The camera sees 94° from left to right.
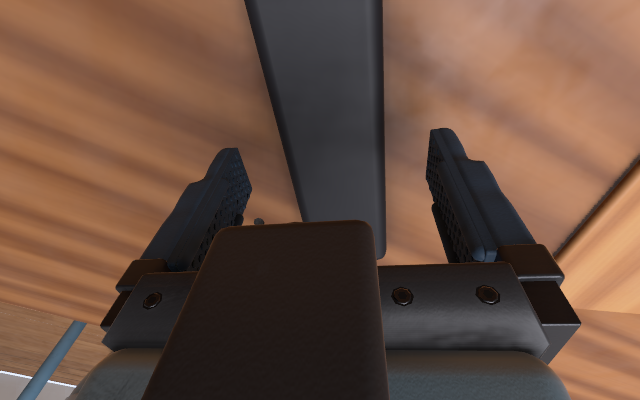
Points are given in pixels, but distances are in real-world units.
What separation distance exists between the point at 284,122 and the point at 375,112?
0.048 meters

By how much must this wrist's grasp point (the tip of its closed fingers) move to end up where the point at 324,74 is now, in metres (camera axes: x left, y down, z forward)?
(0.004, -0.040, -0.014)

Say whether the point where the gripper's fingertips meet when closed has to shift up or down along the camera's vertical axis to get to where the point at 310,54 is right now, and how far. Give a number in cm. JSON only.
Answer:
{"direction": "up", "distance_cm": 4.7}

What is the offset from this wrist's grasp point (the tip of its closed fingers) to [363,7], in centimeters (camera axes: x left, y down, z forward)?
(-1.1, -6.0, -3.2)

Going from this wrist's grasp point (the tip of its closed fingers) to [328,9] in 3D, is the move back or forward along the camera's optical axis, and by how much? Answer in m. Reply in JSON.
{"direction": "back", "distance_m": 0.031}

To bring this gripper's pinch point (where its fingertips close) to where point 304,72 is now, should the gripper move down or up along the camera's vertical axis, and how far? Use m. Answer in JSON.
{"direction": "up", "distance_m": 0.041}

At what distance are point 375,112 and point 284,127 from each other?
0.049m

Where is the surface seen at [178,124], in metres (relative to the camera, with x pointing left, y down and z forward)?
(0.088, -0.047, 0.187)

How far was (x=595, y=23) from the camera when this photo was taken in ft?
0.451

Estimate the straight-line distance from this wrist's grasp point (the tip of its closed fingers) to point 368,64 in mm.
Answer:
49

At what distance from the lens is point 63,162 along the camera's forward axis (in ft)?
0.698

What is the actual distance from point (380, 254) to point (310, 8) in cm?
16.6

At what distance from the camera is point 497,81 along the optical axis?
157 millimetres

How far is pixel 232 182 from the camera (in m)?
0.146

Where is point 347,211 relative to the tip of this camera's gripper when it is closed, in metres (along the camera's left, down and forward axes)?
(-0.012, 0.028, 0.043)

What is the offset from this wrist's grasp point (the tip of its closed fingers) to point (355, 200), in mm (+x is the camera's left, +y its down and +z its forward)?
(-16, 20, 36)

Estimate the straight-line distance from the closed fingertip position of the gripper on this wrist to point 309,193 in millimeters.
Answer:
41

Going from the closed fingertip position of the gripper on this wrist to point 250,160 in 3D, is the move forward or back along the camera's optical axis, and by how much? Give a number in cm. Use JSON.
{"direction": "forward", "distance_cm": 4.3}

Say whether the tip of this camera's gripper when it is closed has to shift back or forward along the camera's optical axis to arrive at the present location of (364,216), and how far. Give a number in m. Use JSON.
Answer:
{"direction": "forward", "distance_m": 0.045}

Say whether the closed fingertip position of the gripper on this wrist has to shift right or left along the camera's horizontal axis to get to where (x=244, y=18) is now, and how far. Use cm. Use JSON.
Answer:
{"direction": "left", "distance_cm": 4.3}
